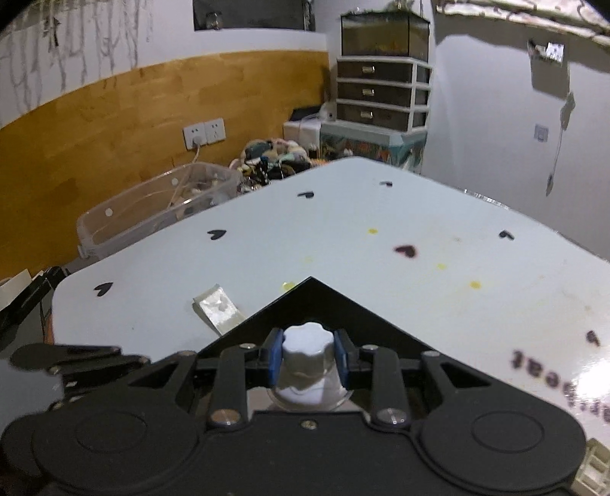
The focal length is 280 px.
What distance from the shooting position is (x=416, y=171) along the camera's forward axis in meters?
1.119

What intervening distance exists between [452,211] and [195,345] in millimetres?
448

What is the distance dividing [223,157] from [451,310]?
1056 millimetres

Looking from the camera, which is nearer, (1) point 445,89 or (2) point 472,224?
(2) point 472,224

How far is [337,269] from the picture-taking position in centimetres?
33.7

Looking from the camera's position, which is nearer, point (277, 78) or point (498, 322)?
point (498, 322)

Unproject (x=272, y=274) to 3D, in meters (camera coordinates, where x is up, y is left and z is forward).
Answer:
(-0.011, 0.047, 0.334)

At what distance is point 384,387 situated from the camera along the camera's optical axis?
0.069m

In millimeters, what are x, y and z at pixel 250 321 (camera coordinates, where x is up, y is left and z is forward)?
(-39, 42, 190)

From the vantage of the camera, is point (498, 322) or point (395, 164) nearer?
point (498, 322)

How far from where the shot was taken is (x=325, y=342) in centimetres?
12.7

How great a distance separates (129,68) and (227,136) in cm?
50.4

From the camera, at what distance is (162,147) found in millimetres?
865

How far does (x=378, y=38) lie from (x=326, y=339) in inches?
44.48

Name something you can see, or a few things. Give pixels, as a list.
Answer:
- clear plastic bin [153,206]

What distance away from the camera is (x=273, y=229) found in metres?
0.413

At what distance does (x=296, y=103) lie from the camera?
3.878 ft

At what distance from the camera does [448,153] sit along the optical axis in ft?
3.351
